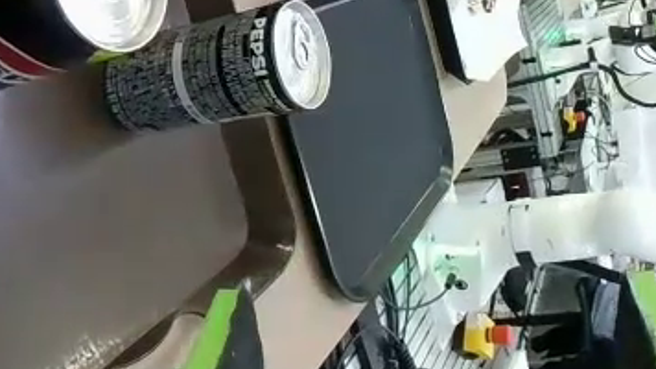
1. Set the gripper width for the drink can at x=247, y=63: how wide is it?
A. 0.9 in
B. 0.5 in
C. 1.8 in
C.
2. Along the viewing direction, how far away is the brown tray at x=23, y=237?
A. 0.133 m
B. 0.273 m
B.
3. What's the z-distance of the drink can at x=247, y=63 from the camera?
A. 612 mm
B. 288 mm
B.
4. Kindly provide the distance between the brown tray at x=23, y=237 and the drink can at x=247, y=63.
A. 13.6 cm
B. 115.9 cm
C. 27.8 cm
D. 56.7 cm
A.
